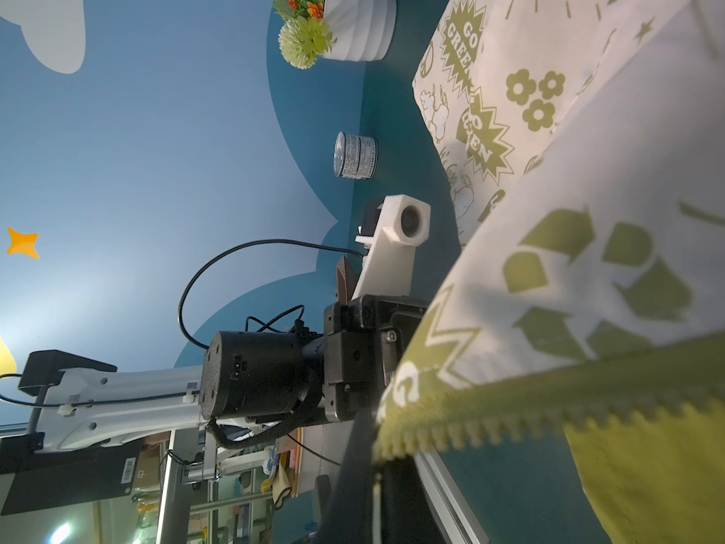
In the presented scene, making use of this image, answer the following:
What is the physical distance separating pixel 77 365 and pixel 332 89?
0.637 m

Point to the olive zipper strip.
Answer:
(544,400)

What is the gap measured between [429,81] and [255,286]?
0.590 m

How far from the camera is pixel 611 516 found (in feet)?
0.527

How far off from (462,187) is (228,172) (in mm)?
562

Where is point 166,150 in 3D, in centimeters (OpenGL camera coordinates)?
(-39.9, 23.4, -61.9)

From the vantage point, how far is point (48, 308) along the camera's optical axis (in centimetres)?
63.9

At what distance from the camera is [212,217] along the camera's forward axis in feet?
2.224

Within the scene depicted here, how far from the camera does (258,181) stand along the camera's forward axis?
68.5cm

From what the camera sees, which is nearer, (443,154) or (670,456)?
(670,456)

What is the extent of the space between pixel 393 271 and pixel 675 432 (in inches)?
6.23

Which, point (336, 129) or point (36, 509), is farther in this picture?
point (36, 509)

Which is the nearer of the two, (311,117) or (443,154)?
(443,154)

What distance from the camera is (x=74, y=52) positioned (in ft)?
1.764

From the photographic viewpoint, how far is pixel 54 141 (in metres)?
0.566

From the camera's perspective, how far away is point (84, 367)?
0.975 ft

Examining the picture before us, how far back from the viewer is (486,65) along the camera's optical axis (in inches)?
7.32

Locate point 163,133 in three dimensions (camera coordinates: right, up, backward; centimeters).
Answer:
(-40.1, 26.5, -60.9)
